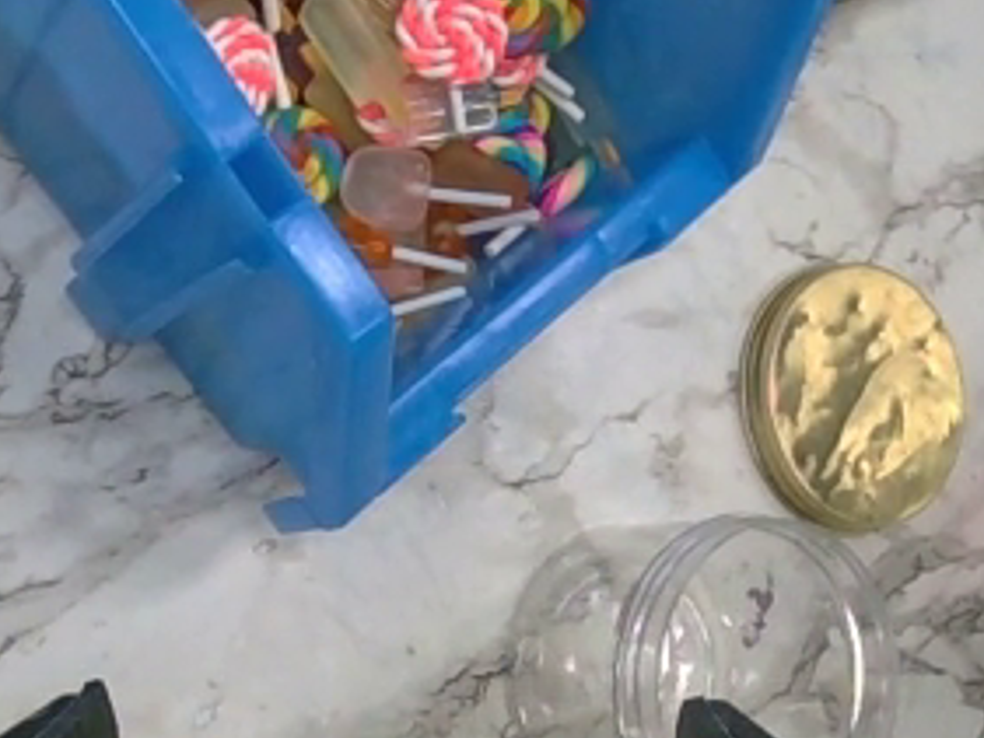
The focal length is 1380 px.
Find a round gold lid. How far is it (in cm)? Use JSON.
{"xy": [859, 393], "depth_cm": 42.3}
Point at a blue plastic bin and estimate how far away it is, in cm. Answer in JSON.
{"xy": [201, 225], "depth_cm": 23.9}
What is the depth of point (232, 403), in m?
0.314
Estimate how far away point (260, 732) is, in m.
0.340
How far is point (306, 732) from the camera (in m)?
0.346
